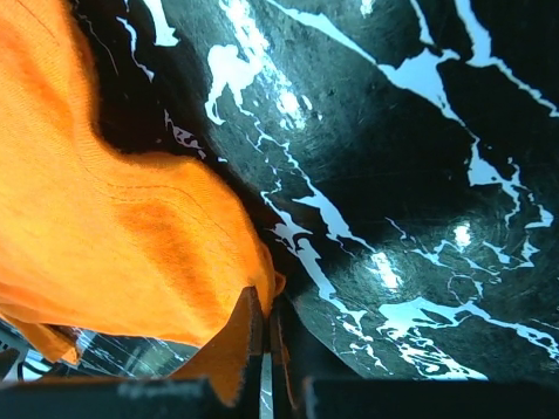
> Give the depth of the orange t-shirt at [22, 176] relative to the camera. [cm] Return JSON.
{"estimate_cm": 16.2}
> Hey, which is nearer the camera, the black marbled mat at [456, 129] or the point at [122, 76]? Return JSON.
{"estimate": "black marbled mat at [456, 129]"}
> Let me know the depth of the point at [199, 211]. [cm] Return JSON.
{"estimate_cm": 12.2}
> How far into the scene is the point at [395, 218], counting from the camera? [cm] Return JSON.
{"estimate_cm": 9.6}
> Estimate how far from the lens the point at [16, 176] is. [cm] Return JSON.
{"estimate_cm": 16.5}
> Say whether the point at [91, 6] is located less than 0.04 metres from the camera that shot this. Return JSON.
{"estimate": false}
